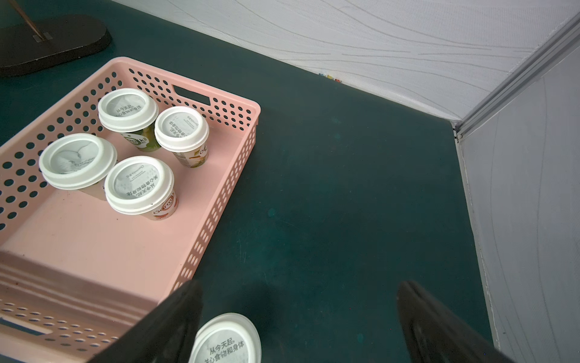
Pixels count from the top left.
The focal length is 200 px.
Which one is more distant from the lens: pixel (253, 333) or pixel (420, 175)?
Pixel (420, 175)
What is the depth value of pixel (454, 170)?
48.5 cm
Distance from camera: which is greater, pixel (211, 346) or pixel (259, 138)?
Pixel (259, 138)
